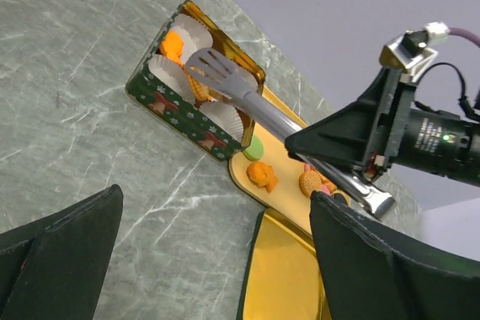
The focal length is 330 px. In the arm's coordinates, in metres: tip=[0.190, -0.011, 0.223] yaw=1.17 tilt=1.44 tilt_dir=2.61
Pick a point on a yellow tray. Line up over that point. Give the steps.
Yellow tray: at (284, 312)
Where the gripper would land: (54, 262)
Offset right in the picture ≈ 0.306 m
Offset up in the picture ≈ -0.022 m
Picture right, in the arm's axes = (cos(yaw), sin(yaw)) = (cos(1.17), sin(1.17)) = (0.390, 0.921)
Picture up, in the arm's axes = (-sin(yaw), cos(yaw)) = (-0.921, 0.390)
Move = offset right × picture right + offset up × picture up = 0.306 × (0.390, 0.921) + (-0.022) × (-0.921, 0.390) = (0.140, 0.273) m
Target = tip + move = (0.190, -0.011) + (0.140, 0.273) = (0.330, 0.262) m
Length of the move = √(0.140² + 0.273²) = 0.307 m
Lined up already (within 0.02 m)? 0.307 ≥ 0.02, so no
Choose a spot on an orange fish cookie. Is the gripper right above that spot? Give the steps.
Orange fish cookie: at (261, 174)
Where the gripper would land: (54, 262)
Offset right in the picture ≈ 0.251 m
Offset up in the picture ≈ 0.164 m
Picture right, in the arm's axes = (cos(yaw), sin(yaw)) = (cos(1.17), sin(1.17)) = (0.390, 0.921)
Picture up, in the arm's axes = (-sin(yaw), cos(yaw)) = (-0.921, 0.390)
Move = offset right × picture right + offset up × picture up = 0.251 × (0.390, 0.921) + 0.164 × (-0.921, 0.390) = (-0.053, 0.295) m
Target = tip + move = (0.190, -0.011) + (-0.053, 0.295) = (0.137, 0.284) m
Length of the move = √((-0.053)² + 0.295²) = 0.300 m
Lined up (within 0.02 m)? 0.300 ≥ 0.02, so no
